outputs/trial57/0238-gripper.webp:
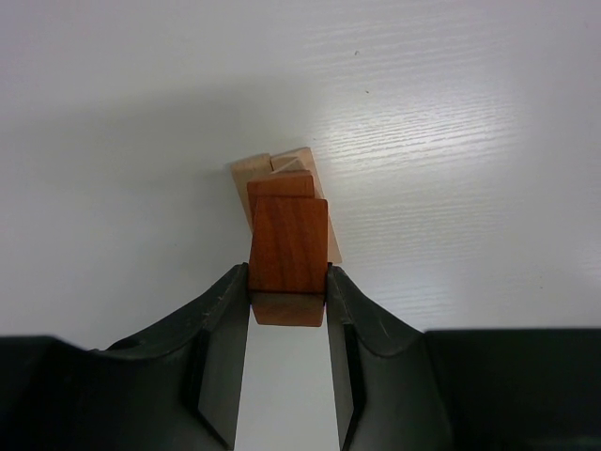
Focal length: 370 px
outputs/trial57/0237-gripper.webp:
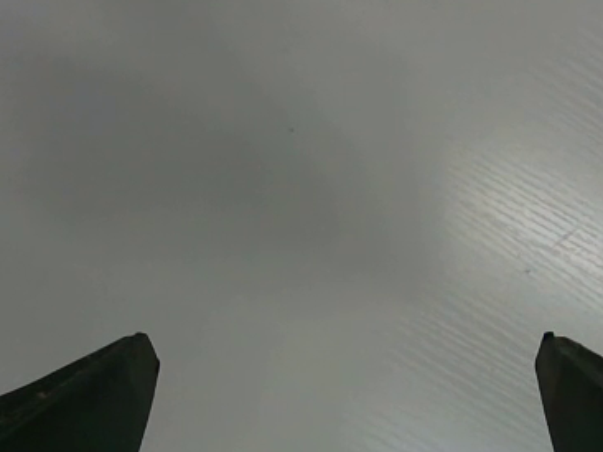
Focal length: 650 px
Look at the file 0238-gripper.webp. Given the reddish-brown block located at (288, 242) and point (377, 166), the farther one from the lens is point (377, 166).
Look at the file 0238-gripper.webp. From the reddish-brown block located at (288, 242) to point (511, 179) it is 17.2 centimeters.
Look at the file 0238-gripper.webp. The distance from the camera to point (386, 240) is 24.4 centimeters.
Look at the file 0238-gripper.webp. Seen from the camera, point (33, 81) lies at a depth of 21.9 centimeters.
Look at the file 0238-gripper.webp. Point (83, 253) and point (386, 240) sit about 20.3 centimeters from each other.
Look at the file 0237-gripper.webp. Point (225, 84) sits 27.6 centimeters from the camera.
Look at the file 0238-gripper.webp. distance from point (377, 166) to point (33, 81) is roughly 21.5 centimeters
